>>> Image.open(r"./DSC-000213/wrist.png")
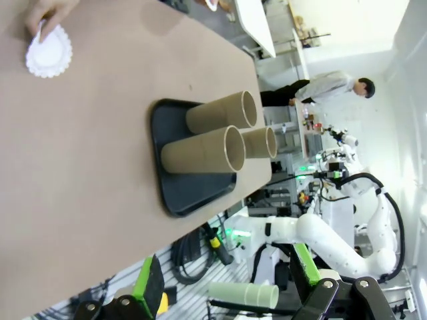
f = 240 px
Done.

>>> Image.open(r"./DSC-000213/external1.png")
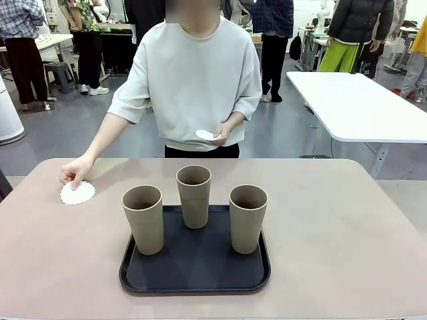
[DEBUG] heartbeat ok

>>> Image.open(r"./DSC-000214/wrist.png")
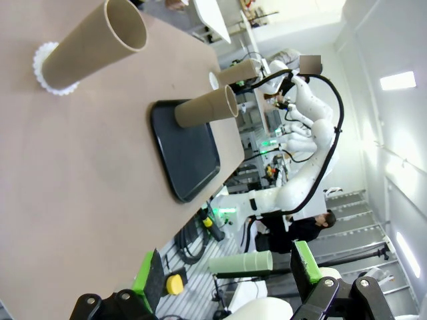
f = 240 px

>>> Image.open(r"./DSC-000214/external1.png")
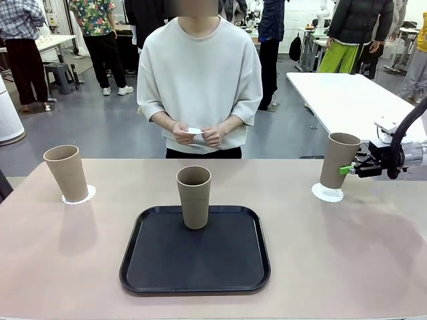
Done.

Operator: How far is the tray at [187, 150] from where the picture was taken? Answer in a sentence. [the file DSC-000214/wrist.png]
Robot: The camera is separated from the tray at [187, 150] by 27.0 in.
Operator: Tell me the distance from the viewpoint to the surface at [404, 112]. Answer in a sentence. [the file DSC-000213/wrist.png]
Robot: The distance from the camera to the surface at [404, 112] comes out to 127.7 in.
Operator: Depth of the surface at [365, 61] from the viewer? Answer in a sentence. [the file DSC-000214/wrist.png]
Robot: The distance from the camera to the surface at [365, 61] comes out to 125.3 in.
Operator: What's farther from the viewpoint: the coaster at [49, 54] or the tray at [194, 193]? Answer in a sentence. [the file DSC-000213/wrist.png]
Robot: For the coaster at [49, 54] versus the tray at [194, 193], the deeper object is the tray.
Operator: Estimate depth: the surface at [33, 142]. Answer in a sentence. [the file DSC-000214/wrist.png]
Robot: From the lens, the surface at [33, 142] is about 10.6 in away.
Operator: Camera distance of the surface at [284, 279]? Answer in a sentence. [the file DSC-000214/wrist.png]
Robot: The z-distance from the camera to the surface at [284, 279] is 137.0 in.
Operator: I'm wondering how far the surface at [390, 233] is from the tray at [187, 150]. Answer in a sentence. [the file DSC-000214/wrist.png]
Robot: A straight line from the tray at [187, 150] to the surface at [390, 233] would be 169.9 in long.
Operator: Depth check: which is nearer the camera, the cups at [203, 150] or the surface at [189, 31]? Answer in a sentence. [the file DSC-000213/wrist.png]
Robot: Between the cups at [203, 150] and the surface at [189, 31], the one that comes first in depth is the cups at [203, 150].
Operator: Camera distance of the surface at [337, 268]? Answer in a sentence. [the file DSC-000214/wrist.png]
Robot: Seen from the camera, the surface at [337, 268] lies at a depth of 124.6 in.
